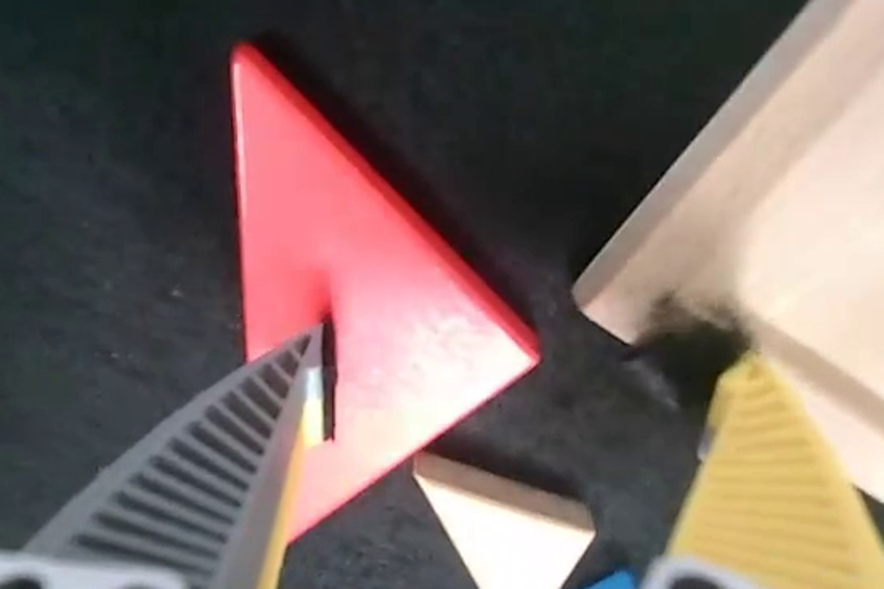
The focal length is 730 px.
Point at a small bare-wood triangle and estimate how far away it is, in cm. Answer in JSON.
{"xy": [512, 533], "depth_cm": 12.8}
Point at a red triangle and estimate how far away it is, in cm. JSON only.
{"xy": [369, 260], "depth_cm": 11.5}
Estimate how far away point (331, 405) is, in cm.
12.2
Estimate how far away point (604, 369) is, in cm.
12.3
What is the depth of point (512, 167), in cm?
11.3
